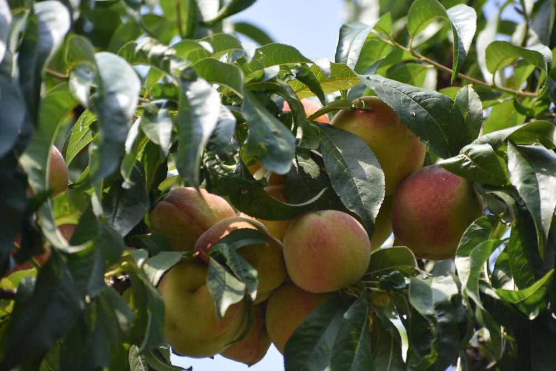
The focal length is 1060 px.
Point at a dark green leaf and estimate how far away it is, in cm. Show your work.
Position in the image: (353, 173)
Edges: (330, 125), (371, 235)
Size in the image = sqrt((371 - 330)^2 + (235 - 125)^2) = 117 px
True size: about 8.3 cm
Distance from the camera = focal length * true size / size in the image = 1060 * 8.3 / 117 = 75.2 cm
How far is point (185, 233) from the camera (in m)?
0.799
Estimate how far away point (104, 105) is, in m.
0.596
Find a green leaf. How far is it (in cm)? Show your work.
Position in the image: (251, 193)
Edges: (205, 173), (311, 209)
Size in the image = sqrt((311 - 205)^2 + (209 - 173)^2) = 112 px
True size: about 7.8 cm
Distance from the camera = focal length * true size / size in the image = 1060 * 7.8 / 112 = 73.8 cm
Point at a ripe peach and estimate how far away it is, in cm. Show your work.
Position in the image: (384, 139)
Edges: (354, 101), (413, 171)
Size in the image = sqrt((413 - 354)^2 + (171 - 101)^2) = 92 px
True size: about 7.1 cm
Distance from the camera = focal length * true size / size in the image = 1060 * 7.1 / 92 = 81.8 cm
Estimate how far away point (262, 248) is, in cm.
75.6
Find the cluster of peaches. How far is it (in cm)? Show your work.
Position in the image: (304, 241)
Edges: (165, 311), (446, 172)
Size in the image = sqrt((446 - 165)^2 + (311 - 172)^2) = 313 px
True size: about 23.3 cm
Distance from the camera = focal length * true size / size in the image = 1060 * 23.3 / 313 = 78.9 cm
